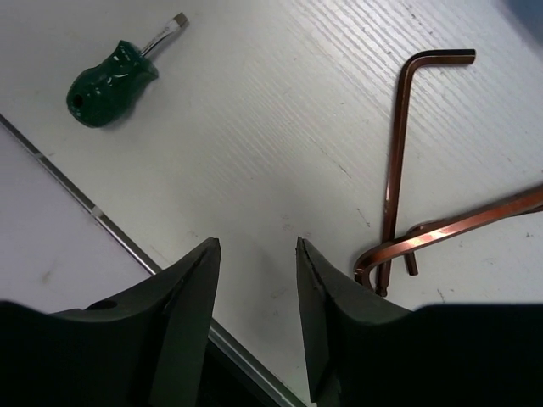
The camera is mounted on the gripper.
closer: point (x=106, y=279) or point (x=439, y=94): Point (x=439, y=94).
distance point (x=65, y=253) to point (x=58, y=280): 28 millimetres.
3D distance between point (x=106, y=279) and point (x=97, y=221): 50 millimetres.
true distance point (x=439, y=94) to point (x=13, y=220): 339 millimetres.
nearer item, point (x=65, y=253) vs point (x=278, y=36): Point (x=278, y=36).
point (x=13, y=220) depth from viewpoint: 280 millimetres.
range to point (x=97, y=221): 265 millimetres.
